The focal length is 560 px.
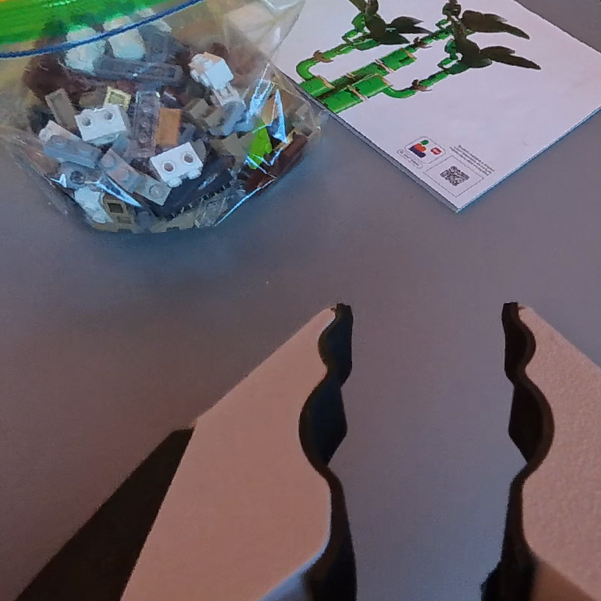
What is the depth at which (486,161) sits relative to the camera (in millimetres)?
293

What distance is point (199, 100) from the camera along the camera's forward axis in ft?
0.812

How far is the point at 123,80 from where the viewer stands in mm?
245

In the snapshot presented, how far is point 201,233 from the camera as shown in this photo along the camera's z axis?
27.5 centimetres

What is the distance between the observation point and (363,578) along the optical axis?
18.1 centimetres

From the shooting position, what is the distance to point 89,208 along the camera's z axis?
0.817ft

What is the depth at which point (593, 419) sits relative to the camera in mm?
83
